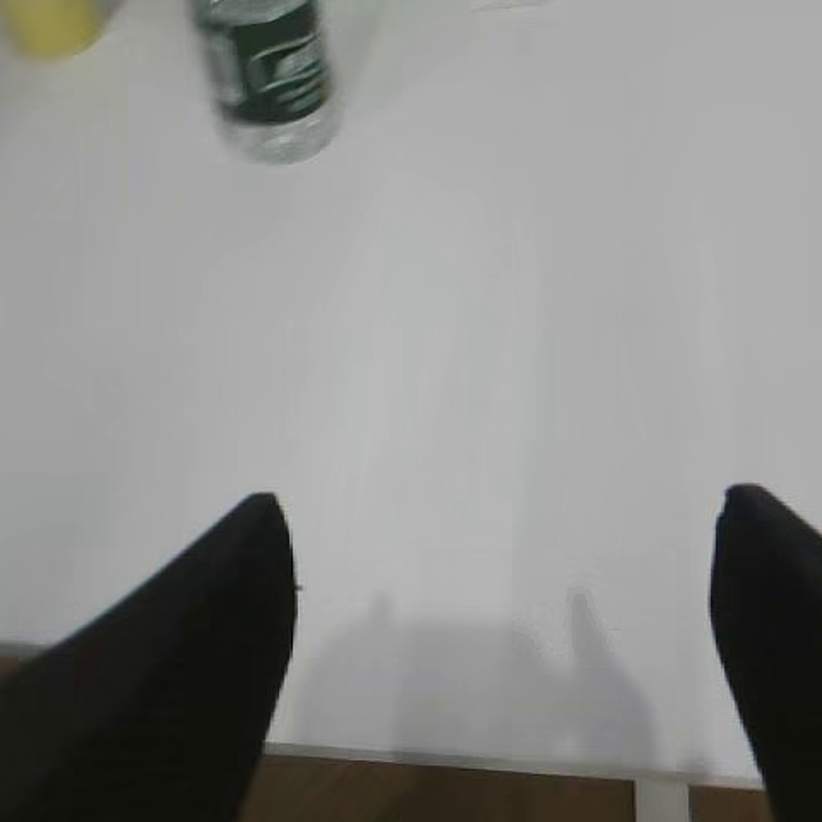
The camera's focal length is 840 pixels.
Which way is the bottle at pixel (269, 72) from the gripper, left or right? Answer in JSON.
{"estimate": "left"}
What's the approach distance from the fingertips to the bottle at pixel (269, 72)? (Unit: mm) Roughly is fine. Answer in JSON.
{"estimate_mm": 310}
